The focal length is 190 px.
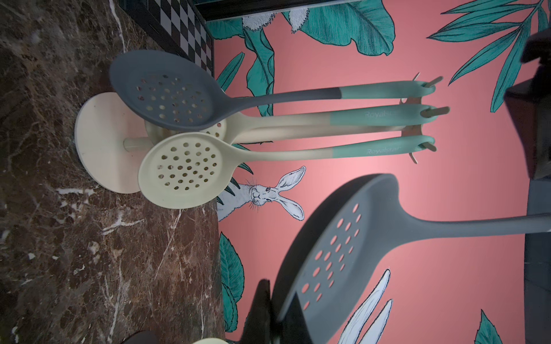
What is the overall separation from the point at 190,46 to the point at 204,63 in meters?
0.06

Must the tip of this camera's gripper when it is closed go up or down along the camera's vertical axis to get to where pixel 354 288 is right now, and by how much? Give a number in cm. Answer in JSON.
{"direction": "down", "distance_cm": 2.8}

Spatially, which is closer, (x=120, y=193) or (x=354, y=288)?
(x=354, y=288)

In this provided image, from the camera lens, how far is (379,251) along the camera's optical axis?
0.14m

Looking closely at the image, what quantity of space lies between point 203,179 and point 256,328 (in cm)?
20.8

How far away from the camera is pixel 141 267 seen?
12.46 inches

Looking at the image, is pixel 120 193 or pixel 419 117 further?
pixel 120 193

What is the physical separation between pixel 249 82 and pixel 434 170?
2.020ft

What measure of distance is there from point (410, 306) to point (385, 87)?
0.71 m

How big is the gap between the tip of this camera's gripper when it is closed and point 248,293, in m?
0.67

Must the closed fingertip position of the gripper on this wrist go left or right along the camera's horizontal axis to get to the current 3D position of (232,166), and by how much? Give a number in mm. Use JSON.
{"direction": "left", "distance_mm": 53}

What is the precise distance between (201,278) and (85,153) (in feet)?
1.29

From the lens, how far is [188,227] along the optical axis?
45.6 cm

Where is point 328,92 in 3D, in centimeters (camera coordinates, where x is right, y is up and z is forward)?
(5.8, 8.2, 20.1)

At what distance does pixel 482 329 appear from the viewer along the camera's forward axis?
0.60 m

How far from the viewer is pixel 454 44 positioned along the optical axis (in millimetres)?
538

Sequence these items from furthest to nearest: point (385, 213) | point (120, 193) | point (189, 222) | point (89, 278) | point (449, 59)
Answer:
point (449, 59), point (189, 222), point (120, 193), point (89, 278), point (385, 213)

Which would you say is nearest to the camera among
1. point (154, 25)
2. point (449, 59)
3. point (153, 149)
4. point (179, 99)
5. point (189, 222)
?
point (153, 149)

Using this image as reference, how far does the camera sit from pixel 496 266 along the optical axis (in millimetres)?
585

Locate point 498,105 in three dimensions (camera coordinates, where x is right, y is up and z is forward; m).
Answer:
(0.638, 0.189, 0.543)

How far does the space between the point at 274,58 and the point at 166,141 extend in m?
0.53

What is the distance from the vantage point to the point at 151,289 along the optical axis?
0.34 meters

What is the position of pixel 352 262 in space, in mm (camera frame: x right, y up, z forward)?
(58, -58, 141)

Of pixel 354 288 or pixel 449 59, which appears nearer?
pixel 354 288

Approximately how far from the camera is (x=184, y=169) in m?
0.23

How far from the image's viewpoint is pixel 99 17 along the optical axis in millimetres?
259

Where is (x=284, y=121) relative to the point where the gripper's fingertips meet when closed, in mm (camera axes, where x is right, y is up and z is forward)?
(14, 112, 133)
